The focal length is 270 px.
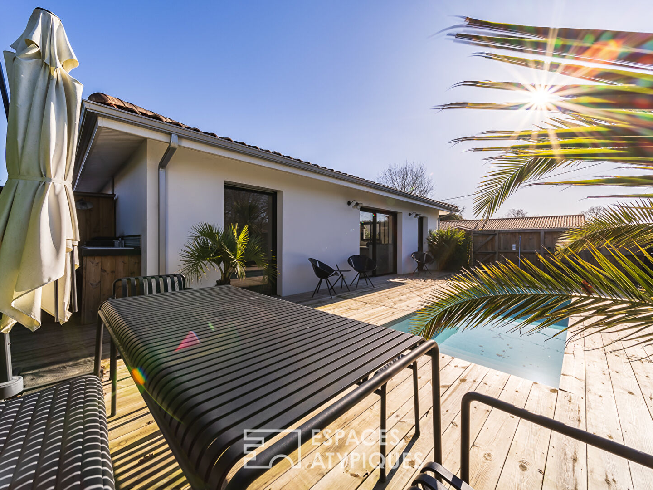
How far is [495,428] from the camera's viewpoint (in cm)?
175

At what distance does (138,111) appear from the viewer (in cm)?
342

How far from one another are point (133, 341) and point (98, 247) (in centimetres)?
472

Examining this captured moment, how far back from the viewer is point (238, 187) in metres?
5.16

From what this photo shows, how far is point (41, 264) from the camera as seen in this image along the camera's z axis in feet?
4.61

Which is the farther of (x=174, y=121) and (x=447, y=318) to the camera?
(x=174, y=121)

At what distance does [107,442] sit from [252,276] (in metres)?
4.49

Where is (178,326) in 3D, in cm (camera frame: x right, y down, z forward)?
(-73, 40, 138)

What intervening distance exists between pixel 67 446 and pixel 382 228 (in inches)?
339

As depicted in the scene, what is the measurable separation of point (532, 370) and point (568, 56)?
12.6 ft

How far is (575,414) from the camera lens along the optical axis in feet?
6.10

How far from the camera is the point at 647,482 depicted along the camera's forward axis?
1350 mm

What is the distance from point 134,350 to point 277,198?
15.7 feet

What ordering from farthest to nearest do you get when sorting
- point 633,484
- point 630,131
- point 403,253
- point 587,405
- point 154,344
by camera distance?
1. point 403,253
2. point 587,405
3. point 633,484
4. point 154,344
5. point 630,131

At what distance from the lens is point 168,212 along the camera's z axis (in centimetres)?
411

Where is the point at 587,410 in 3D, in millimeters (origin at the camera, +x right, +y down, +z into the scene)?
(1872, 1184, 1904)

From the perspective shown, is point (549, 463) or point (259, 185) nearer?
point (549, 463)

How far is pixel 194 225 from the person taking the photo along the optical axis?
14.4 ft

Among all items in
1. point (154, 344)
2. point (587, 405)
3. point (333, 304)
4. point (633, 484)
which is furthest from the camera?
point (333, 304)

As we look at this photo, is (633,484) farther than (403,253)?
No

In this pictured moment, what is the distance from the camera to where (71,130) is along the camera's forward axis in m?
1.71

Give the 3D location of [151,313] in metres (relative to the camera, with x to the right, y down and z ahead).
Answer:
(-1.00, 0.39, 1.60)

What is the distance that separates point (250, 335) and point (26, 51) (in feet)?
6.63
